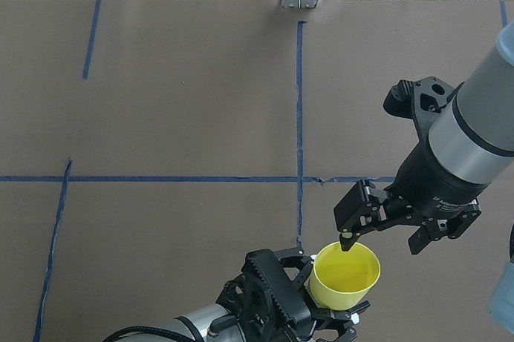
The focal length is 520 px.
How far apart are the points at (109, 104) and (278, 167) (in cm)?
33.4
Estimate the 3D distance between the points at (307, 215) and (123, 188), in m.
0.319
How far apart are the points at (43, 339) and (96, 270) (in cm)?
12.8
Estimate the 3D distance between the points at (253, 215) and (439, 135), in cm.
47.5
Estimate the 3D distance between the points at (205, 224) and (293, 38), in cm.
41.5
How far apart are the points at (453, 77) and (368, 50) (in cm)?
17.0
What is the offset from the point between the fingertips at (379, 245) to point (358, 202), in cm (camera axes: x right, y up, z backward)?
-3.3, 4.3, 9.9
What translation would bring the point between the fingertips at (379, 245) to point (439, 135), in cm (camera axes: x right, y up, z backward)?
3.0, 9.6, 16.4
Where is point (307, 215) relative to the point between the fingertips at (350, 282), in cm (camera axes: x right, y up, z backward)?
-5.5, 9.4, -22.7
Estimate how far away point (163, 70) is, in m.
0.976
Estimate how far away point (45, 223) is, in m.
0.862
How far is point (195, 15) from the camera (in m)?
1.025
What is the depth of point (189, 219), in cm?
87.0
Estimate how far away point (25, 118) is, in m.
0.936
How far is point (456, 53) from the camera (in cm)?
99.5
